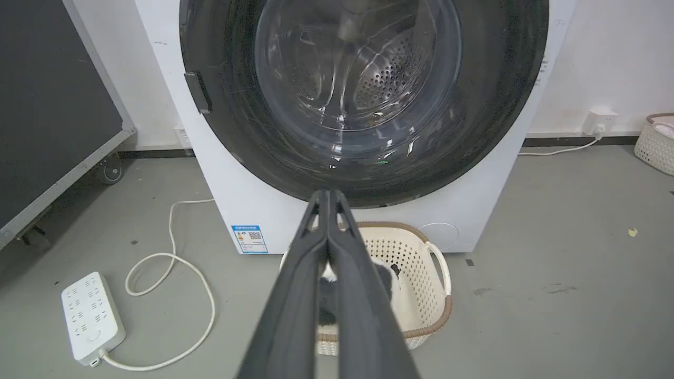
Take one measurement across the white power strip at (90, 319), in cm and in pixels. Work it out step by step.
Actual size ~ 11.1 cm
Edge pixels: (67, 329), (116, 310)
Size in the image = sqrt((116 - 67)**2 + (329 - 310)**2) = 53 px
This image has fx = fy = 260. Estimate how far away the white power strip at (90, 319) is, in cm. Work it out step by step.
Depth = focal length * actual size / size in the image = 260 * 11.1 / 53 = 54.5 cm
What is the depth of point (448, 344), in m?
0.51
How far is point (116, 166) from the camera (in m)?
1.05
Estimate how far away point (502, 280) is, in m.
0.61
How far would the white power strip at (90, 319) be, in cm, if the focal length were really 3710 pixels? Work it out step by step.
Depth = focal length * actual size / size in the image = 3710 * 11.1 / 53 = 777.0 cm
